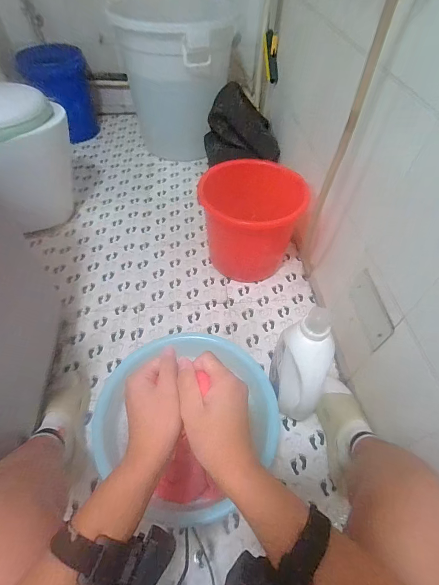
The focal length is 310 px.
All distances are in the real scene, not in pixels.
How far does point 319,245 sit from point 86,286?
0.80 m

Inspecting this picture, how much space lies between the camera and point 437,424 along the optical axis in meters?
0.54

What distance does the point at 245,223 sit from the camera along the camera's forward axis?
3.239 ft

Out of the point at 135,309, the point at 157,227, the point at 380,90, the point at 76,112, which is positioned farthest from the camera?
the point at 76,112

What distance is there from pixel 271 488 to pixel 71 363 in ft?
2.56

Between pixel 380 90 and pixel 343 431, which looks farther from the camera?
pixel 343 431

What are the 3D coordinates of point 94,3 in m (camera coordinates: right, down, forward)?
(-0.592, -1.365, 1.486)

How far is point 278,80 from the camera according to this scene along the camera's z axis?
1.36m

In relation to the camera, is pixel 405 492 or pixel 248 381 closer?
pixel 405 492

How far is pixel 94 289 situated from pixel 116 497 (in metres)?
0.89

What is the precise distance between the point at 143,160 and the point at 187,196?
1.262 feet

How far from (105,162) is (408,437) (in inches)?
62.71

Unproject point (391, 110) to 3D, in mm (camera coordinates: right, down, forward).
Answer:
(345, -365, 632)

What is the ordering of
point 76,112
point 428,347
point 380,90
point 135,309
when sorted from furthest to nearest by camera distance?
point 76,112, point 135,309, point 380,90, point 428,347

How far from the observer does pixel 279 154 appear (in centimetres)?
137.7

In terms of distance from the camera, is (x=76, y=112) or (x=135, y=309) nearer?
(x=135, y=309)

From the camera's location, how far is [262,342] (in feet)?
3.16

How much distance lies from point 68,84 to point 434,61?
5.027 ft

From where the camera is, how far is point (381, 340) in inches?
27.68

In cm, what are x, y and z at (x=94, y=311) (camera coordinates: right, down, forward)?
(-41.0, 6.3, 103.1)

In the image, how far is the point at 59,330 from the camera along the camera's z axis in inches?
38.48

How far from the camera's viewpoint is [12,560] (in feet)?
0.91

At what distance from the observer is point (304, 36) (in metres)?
1.10
